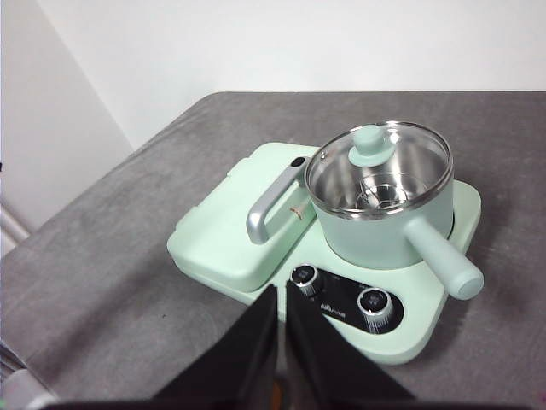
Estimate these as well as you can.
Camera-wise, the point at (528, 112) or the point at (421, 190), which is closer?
the point at (421, 190)
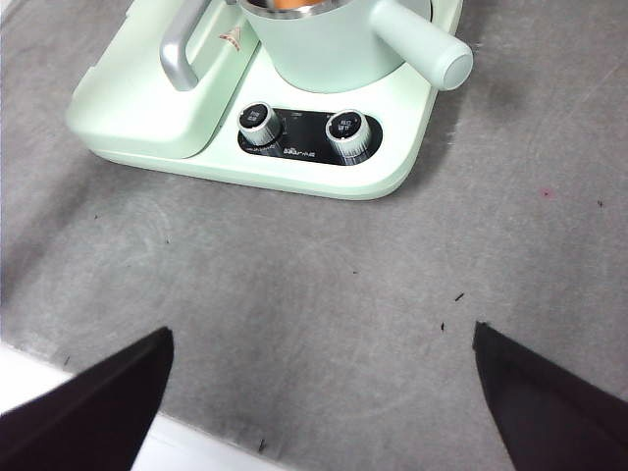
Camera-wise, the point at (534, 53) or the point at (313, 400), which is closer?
the point at (313, 400)
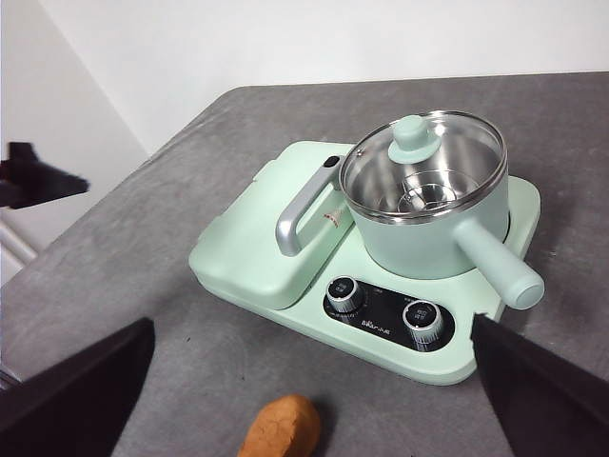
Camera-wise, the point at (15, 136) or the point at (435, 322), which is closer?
the point at (435, 322)
